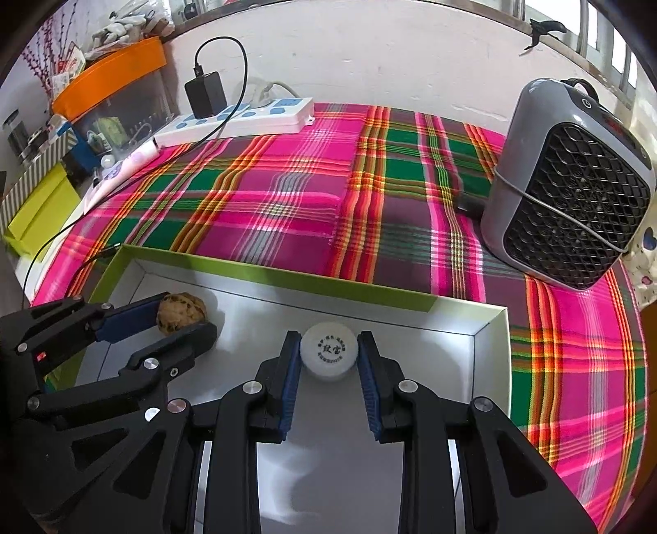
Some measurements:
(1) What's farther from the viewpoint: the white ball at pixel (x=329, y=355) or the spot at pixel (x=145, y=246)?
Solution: The spot at pixel (x=145, y=246).
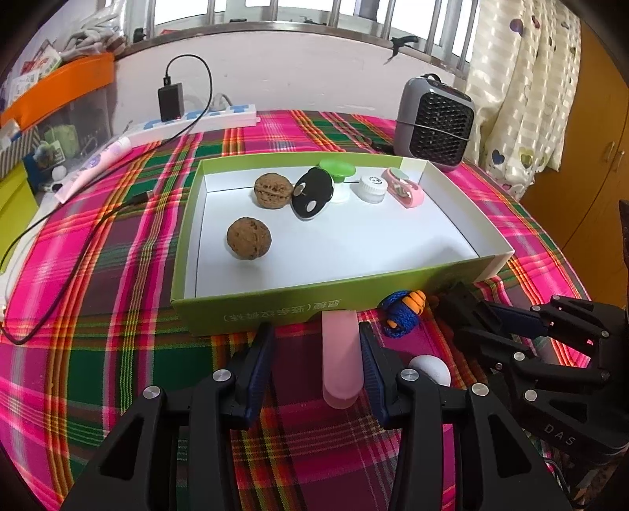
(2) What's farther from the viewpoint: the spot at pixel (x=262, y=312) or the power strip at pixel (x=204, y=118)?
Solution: The power strip at pixel (x=204, y=118).
